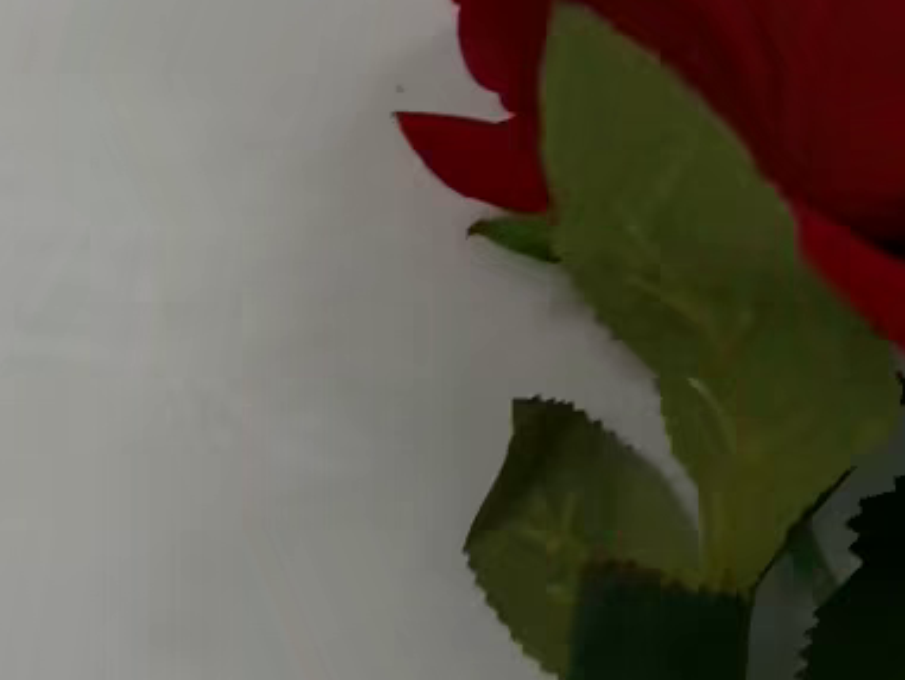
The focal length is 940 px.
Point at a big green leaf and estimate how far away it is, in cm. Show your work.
Pixel: (763, 386)
Edge pixels: (596, 19), (812, 498)
Span in pixels = sqrt((812 - 596)**2 + (498 - 19)**2) = 525 px
True span ~ 5.6 cm
Depth = focal length * true span / span in pixels = 940 * 5.6 / 525 = 10.0 cm
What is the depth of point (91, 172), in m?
0.139
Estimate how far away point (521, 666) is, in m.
0.141
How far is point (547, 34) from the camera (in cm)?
9.8
